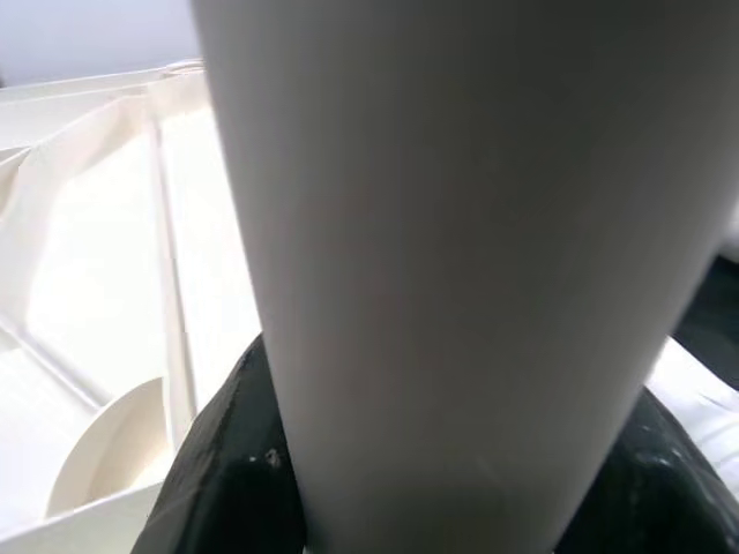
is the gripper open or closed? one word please open
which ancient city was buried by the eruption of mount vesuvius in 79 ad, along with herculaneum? pompeii
Which sits closer to the camera, the surface at (670, 35) or the surface at (224, 413), in this frame? Reply in plain English. The surface at (670, 35) is the nearer one.
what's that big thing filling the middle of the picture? it's a smooth, plain grey object that gets narrower toward the bottom, but it's too close and blurry to say exactly what it is.
how far is the surface at (614, 184) from the point @ (461, 253) in real life
(Unit: cm) Reply in plain English. I'd say 1.6 centimeters.
Which is farther from the spot the photo was taken from, the surface at (243, 386) or the surface at (353, 96)? Reply in plain English. The surface at (243, 386) is more distant.
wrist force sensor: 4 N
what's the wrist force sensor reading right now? the wrist force sensor reads 4 N.
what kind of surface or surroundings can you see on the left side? there's a white or cream tray-like thing with raised ridges and a curved recess, under bright light.
